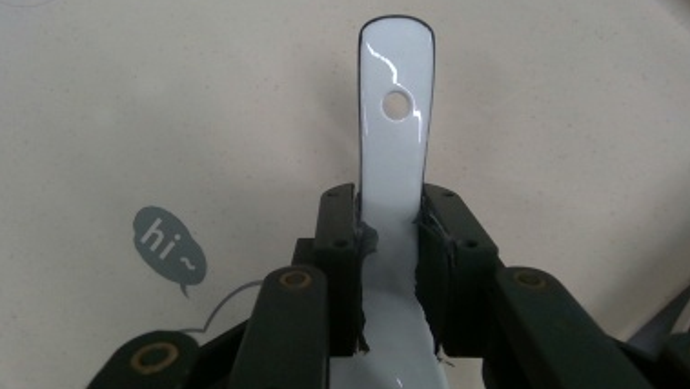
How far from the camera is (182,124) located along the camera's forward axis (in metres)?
0.138

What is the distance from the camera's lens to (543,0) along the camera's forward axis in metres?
0.128

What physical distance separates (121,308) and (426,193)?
0.368 ft

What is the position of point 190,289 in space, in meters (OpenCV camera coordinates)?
(-0.052, 0.032, 0.135)

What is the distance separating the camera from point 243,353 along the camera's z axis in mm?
54

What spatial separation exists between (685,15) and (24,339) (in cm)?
24.5

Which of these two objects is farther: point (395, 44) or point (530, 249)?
point (530, 249)

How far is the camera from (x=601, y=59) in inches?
4.95

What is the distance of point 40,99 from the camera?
14.3cm

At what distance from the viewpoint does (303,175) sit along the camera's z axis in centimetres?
13.3

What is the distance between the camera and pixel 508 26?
0.129m

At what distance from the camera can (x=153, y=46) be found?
0.140m

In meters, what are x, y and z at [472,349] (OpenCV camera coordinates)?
(0.025, 0.031, 0.077)

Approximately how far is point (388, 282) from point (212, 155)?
0.258ft

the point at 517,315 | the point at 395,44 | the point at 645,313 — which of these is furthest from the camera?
the point at 645,313

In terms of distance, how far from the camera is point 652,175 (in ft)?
0.403

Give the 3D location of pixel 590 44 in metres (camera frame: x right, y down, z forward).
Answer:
(0.080, -0.049, 0.126)

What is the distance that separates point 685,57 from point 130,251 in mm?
194

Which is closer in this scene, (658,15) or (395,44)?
(395,44)

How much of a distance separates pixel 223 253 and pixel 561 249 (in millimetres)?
111

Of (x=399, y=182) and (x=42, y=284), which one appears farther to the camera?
(x=42, y=284)

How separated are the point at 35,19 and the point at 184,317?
4.74 inches

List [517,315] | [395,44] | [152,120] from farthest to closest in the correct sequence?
[152,120] → [395,44] → [517,315]
